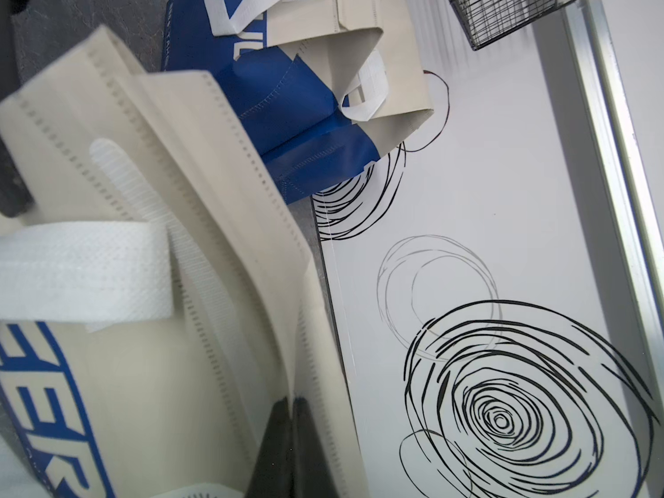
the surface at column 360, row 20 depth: 22.7 cm
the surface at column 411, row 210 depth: 54.5 cm
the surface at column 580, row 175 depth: 43.1 cm
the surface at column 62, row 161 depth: 7.0 cm
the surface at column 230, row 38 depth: 23.9 cm
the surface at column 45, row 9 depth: 25.2 cm
